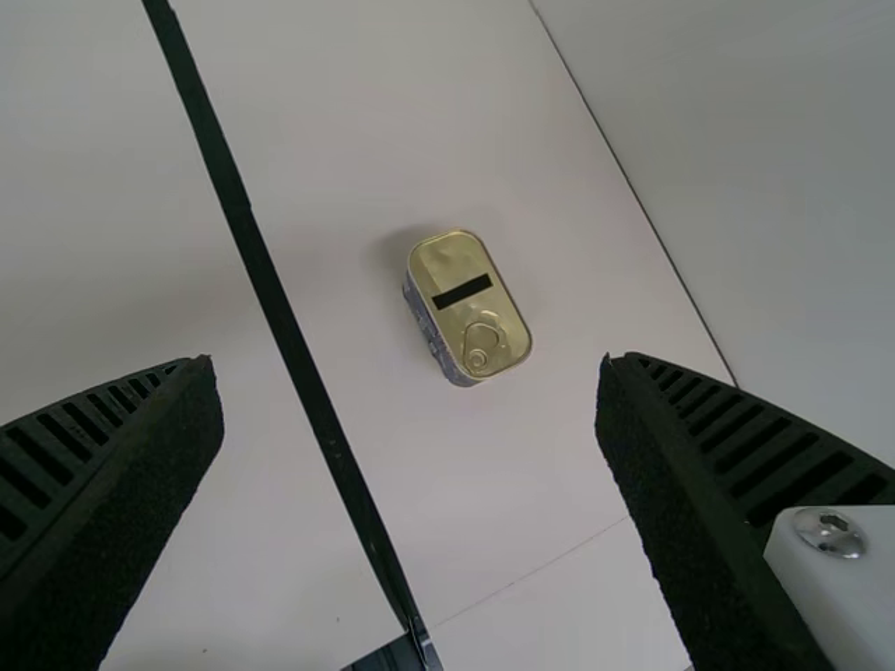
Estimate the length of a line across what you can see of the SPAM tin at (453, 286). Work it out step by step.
True size ≈ 10.0 cm
Edges: (429, 238), (497, 373)
Size in the image = √((497 - 429)² + (373 - 238)²) = 151 px
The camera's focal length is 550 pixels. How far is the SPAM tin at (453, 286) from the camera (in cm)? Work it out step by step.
Distance from the camera = focal length × true size / size in the image = 550 × 10.0 / 151 = 36.4 cm
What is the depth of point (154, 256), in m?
0.37
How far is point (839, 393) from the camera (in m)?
0.38
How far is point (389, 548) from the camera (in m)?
0.36
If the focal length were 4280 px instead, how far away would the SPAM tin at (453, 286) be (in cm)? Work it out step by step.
Distance from the camera = focal length × true size / size in the image = 4280 × 10.0 / 151 = 283.4 cm
